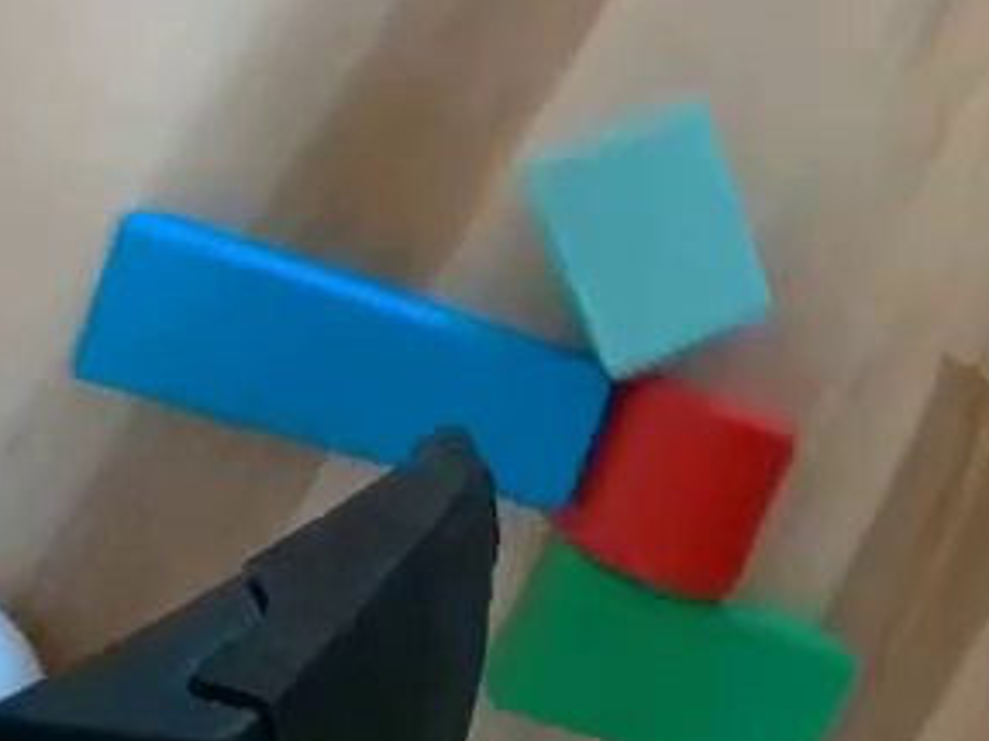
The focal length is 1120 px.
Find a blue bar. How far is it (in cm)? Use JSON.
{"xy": [342, 356], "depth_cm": 16.5}
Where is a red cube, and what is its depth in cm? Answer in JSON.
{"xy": [680, 484], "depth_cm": 18.1}
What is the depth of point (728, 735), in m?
0.20
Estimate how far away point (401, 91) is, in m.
0.17
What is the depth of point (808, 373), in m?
0.20
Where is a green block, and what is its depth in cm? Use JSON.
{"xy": [670, 666], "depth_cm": 19.0}
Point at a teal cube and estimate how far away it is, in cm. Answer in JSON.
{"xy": [653, 239], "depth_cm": 17.3}
